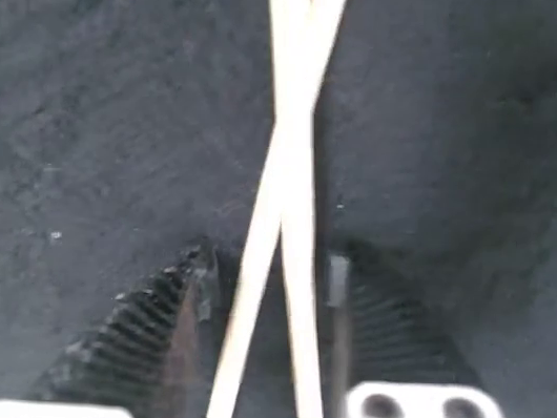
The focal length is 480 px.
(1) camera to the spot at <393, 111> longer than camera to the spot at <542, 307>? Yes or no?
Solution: No.
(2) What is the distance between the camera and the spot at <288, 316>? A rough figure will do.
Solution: 0.12m.
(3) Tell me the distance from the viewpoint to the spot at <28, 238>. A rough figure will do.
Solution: 0.11m.
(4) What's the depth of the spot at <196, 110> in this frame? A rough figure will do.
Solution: 0.10m.
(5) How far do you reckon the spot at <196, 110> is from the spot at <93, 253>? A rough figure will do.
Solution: 0.04m.
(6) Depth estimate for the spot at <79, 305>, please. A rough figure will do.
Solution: 0.12m.
